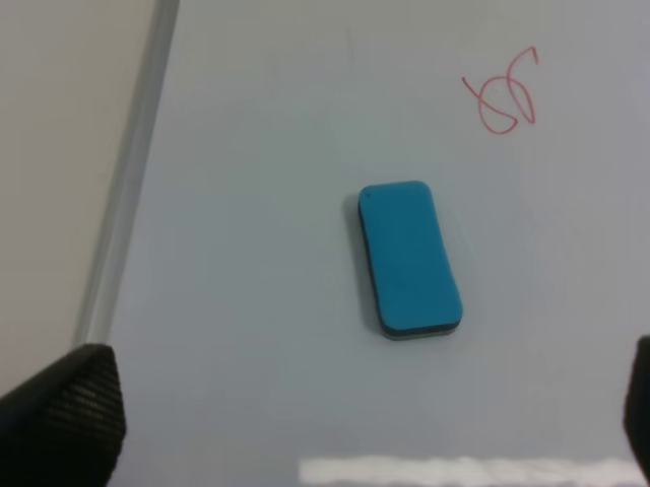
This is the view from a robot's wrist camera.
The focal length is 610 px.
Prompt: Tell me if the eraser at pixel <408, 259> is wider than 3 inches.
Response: no

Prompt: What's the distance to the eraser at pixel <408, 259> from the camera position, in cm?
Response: The camera is 38 centimetres from the eraser at pixel <408, 259>.

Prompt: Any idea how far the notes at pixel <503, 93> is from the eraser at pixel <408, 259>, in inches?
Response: approx 6 inches

